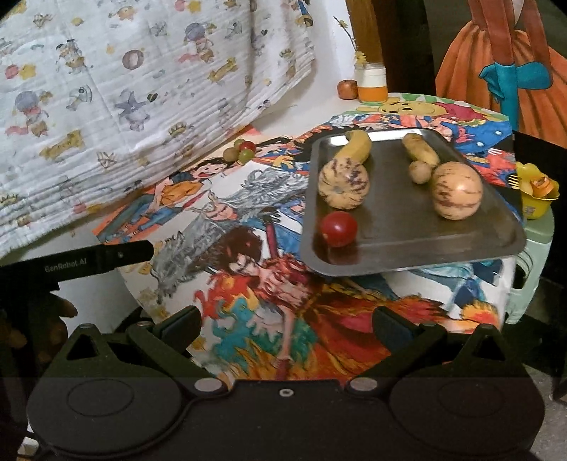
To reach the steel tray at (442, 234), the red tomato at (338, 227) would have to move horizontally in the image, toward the right.
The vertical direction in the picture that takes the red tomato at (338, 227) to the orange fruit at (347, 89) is up.
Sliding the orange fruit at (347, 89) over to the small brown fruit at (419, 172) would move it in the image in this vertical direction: down.
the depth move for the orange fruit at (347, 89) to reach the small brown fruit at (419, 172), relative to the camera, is closer
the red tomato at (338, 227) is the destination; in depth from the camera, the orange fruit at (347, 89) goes closer
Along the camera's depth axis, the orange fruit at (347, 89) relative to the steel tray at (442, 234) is farther.
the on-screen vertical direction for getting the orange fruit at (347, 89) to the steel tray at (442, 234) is down
